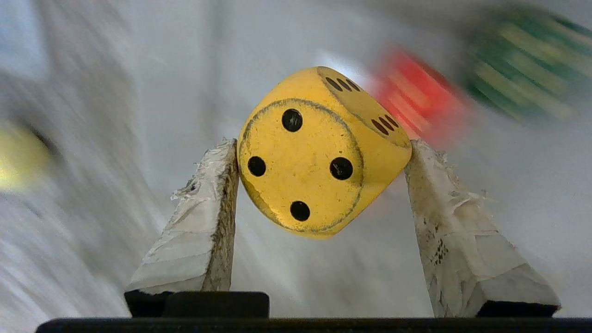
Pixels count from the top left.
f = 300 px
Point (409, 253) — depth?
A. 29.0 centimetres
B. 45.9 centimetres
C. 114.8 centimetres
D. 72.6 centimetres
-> A
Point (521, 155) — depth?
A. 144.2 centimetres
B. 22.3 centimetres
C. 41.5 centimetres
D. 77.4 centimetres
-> B
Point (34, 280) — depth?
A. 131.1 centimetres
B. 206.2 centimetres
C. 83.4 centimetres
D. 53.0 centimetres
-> D
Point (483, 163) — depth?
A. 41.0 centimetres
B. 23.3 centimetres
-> B
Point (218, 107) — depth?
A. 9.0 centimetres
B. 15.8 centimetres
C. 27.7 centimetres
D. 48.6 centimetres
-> C
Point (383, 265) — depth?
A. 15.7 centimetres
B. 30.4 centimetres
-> B
